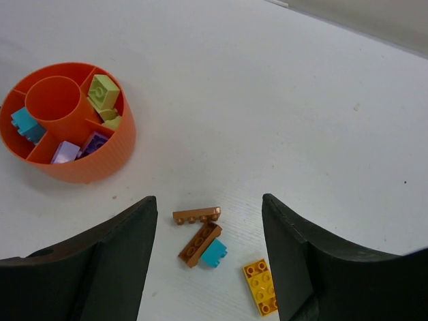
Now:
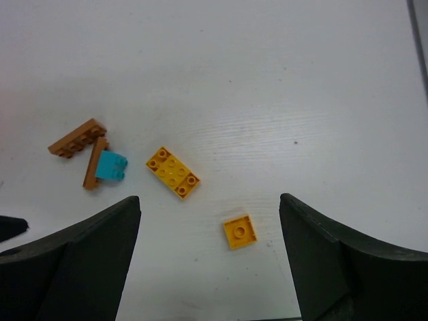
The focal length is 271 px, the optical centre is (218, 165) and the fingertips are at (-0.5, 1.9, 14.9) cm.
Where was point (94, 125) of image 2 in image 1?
[217, 213]
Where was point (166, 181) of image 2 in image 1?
[254, 292]
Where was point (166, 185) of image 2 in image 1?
[252, 294]
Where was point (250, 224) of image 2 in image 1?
out of view
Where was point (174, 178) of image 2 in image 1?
[263, 294]
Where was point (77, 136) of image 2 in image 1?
[200, 215]
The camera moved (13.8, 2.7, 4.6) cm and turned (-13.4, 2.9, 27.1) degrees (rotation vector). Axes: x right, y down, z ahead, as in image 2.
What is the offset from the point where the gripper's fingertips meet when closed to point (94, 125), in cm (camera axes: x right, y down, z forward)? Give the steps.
In image 1: (217, 213)
Lens distortion: small
Corrected for the turn = (217, 213) rotated by (13.4, -2.9, -27.1) degrees = (211, 150)
Parallax in x = 211 − 94 = 117 px
Pixels from centre = 211 − 218 = -7 px
Depth = (focal length × move right − pixels from centre × move ahead) / parallax = (271 × 13.8 − (-7) × 4.6) / 117 = (3739.8 − (-32.2)) / 117 = 3772 / 117 = 32.2 cm
Right of the camera ≈ -14.9 cm
Down from the camera ≈ -4.8 cm
From the fingertips = (right, down, depth) − fingertips = (-14.9, -4.8, 32.2) − (-0.5, 1.9, 14.9) = (-14.4, -6.7, 17.3) cm
Between the fingers? no
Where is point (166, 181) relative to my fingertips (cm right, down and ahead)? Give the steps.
In image 1: (254, 292)
Lens distortion: small
Corrected for the turn = (254, 292) rotated by (13.4, -2.9, -27.1) degrees = (274, 198)
Parallax in x = 274 − 166 = 108 px
Pixels from centre = 274 − 218 = 56 px
Depth = (focal length × move right − pixels from centre × move ahead) / parallax = (271 × 13.8 − 56 × 4.6) / 108 = (3739.8 − 257.6) / 108 = 3482.2 / 108 = 32.2 cm
Right of the camera = (x − centre x) × depth / focal length = (166 − 218) × 32.2 / 271 = -6.2 cm
Down from the camera = (y − centre y) × depth / focal length = (181 − 165) × 32.2 / 271 = 1.9 cm
From the fingertips = (right, down, depth) − fingertips = (-6.2, 1.9, 32.2) − (-0.5, 1.9, 14.9) = (-5.7, 0.0, 17.3) cm
Between the fingers? no
